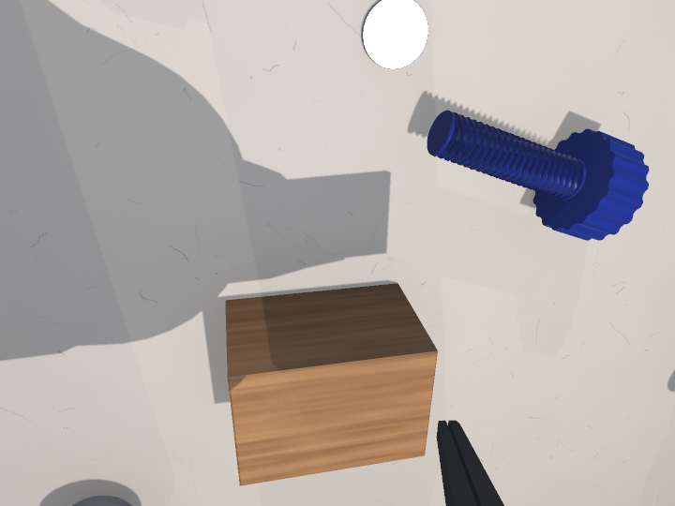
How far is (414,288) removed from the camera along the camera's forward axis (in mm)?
225

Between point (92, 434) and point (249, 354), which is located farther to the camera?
point (92, 434)

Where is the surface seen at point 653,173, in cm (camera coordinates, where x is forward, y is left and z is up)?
(22.2, -13.4, 3.4)

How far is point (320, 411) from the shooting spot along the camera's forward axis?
18.3 centimetres

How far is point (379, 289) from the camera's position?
21.7 centimetres

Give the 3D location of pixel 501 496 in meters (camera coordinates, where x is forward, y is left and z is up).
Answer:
(0.307, -0.096, -0.143)

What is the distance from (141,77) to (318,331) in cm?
10.3

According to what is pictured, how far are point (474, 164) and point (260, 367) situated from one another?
0.099m

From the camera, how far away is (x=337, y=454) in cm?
19.5

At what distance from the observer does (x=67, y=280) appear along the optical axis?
0.192 metres

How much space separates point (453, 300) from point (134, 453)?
15.9 cm

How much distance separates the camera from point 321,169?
0.629ft

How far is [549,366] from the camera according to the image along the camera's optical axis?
0.265 metres

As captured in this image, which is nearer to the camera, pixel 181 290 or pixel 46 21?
pixel 46 21

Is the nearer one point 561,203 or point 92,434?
point 561,203

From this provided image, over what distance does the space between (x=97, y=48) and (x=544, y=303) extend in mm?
207

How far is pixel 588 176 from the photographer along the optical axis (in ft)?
0.607
